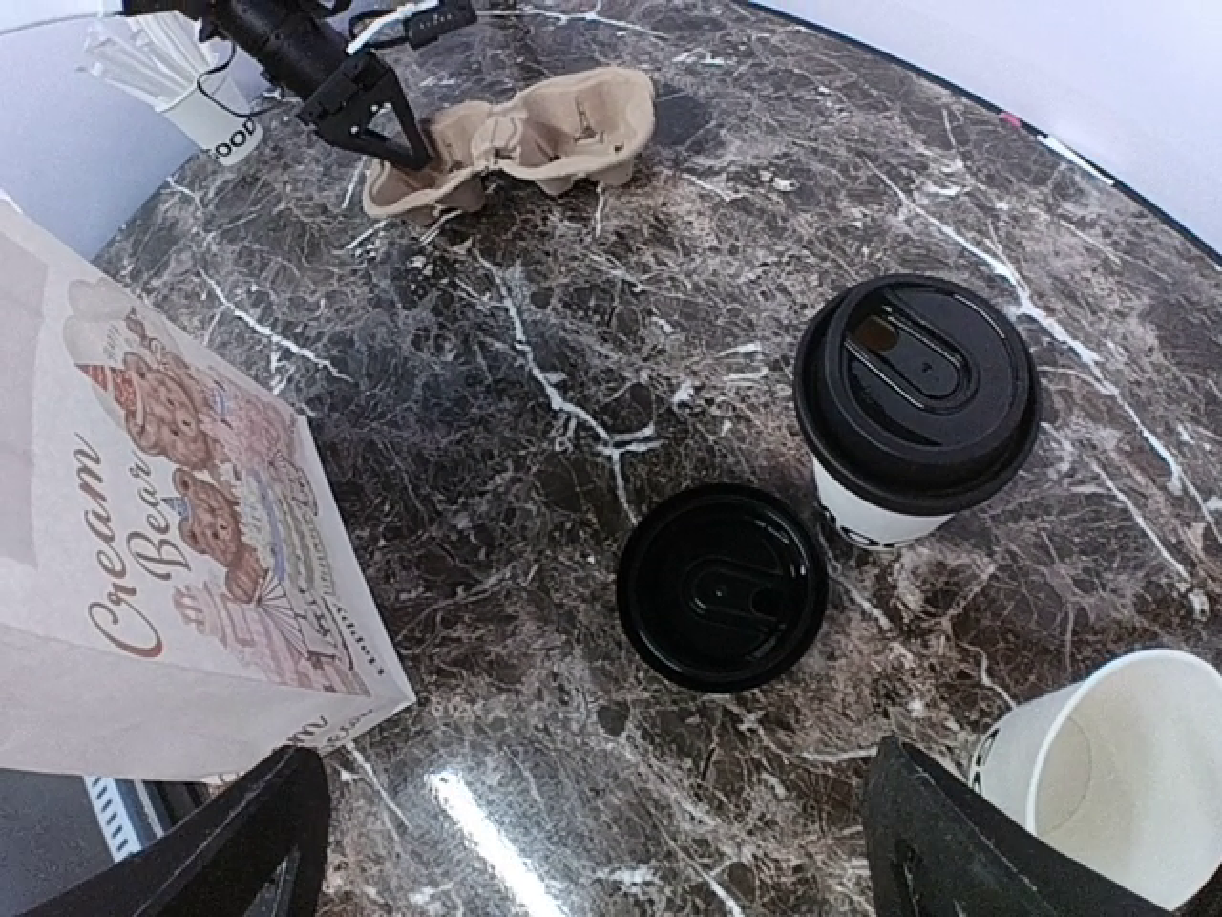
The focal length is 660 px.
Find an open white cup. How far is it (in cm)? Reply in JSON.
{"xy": [1127, 765], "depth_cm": 19.5}
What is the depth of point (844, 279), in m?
0.347
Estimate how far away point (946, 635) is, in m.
0.264
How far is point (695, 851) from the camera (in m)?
0.257
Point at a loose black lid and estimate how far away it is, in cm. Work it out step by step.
Location: (720, 585)
Endpoints: (617, 588), (827, 588)
Size in pixels = 827 - 617 = 210 px
Actual size ≈ 8.9 cm
Distance from the camera = focal length · actual size / size in pixels = 660 · 8.9 / 210 = 28.0 cm
